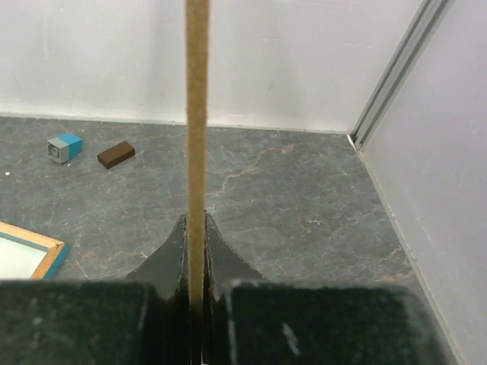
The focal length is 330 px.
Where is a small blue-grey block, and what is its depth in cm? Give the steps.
Location: (65, 144)
Edges: (48, 148), (81, 148)
Span in pixels = 81 - 48 = 33 px
Real span ≈ 5.4 cm
Distance from the camera = focal length × real span / span in pixels = 330 × 5.4 / 33 = 54.0 cm
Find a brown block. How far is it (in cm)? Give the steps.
Location: (112, 156)
Edges: (100, 163), (131, 147)
Span in pixels = √((131 - 100)² + (163 - 147)²) = 35 px
Real span ≈ 5.9 cm
Distance from the camera = focal length × real span / span in pixels = 330 × 5.9 / 35 = 55.6 cm
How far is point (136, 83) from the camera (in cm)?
62.1
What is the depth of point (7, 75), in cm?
60.8
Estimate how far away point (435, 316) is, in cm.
43.6
